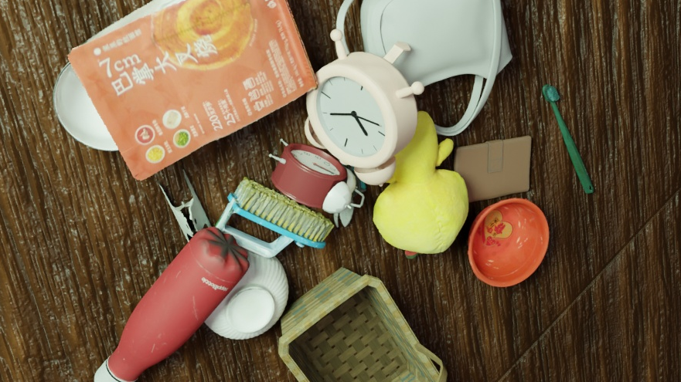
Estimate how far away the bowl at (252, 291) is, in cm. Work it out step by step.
Edges: (278, 260), (228, 338)
Real span ≈ 11.5 cm
Apparent span = sqrt((278 - 228)^2 + (338 - 260)^2) = 93 px
Focal length ≈ 710 px
Depth = focal length * real span / apparent span = 710 * 11.5 / 93 = 87.8 cm
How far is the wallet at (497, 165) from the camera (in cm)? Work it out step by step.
Edges: (453, 166), (530, 166)
Real span ≈ 10.8 cm
Apparent span = 530 - 453 = 77 px
Depth = focal length * real span / apparent span = 710 * 10.8 / 77 = 99.6 cm
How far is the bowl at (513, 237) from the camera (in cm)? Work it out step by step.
Edges: (509, 198), (509, 286)
Real span ≈ 12.5 cm
Apparent span = 286 - 198 = 88 px
Depth = focal length * real span / apparent span = 710 * 12.5 / 88 = 100.9 cm
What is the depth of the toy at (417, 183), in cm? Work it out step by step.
Edges: (452, 140), (398, 249)
Real span ≈ 15.7 cm
Apparent span = sqrt((452 - 398)^2 + (249 - 140)^2) = 122 px
Depth = focal length * real span / apparent span = 710 * 15.7 / 122 = 91.4 cm
